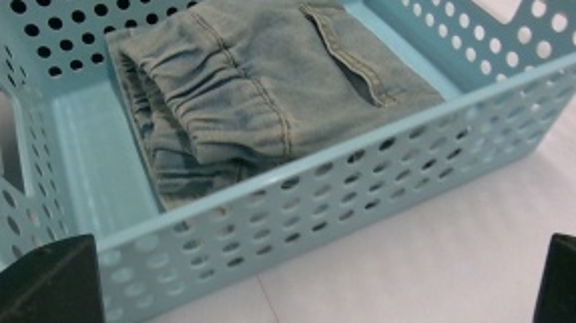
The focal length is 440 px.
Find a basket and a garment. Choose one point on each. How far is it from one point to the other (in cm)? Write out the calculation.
Basket: pixel (53, 183), depth ≈ 24.5 cm
Garment: pixel (259, 77), depth ≈ 23.0 cm
Difference across the image ≈ 12.9 cm
Depth difference = 24.5 − 23.0 = 1.5 cm
Straight-line distance = √(difference across the image² + depth difference²) = √(12.9² + 1.5²) = 13.0 cm
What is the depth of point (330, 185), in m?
0.188
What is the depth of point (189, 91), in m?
0.237
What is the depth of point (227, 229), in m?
0.185
